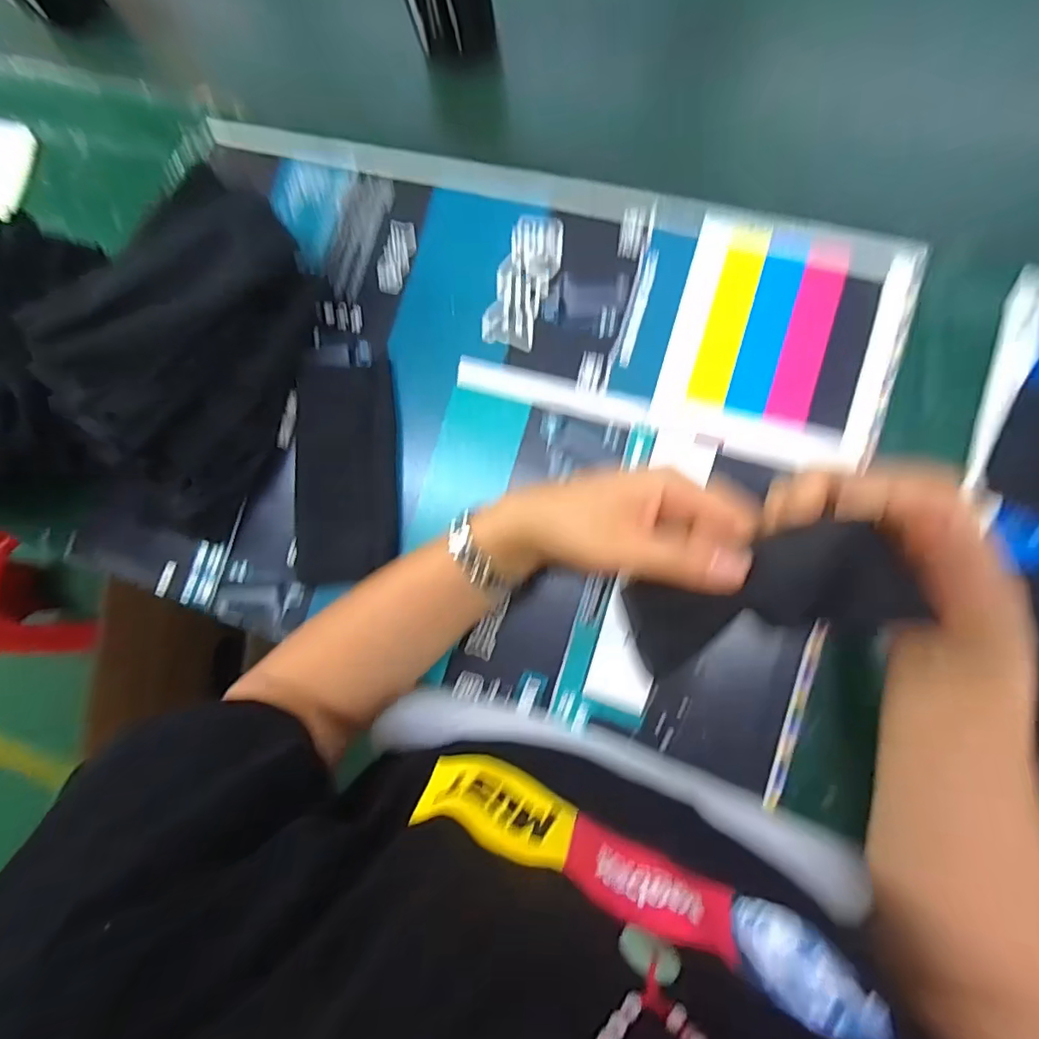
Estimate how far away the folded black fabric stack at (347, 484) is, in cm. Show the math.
Endpoints: (347, 365), (347, 584)
Real size ≈ 16.6 cm
Size in the image = 584 - 365 = 219 px
Focal length ≈ 550 px
Depth = focal length * real size / size in the image = 550 * 16.6 / 219 = 41.7 cm
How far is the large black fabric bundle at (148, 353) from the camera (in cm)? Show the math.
Endpoints: (48, 292), (232, 525)
Real size ≈ 21.3 cm
Size in the image = sqrt((232 - 48)^2 + (525 - 292)^2) = 297 px
Depth = focal length * real size / size in the image = 550 * 21.3 / 297 = 39.4 cm
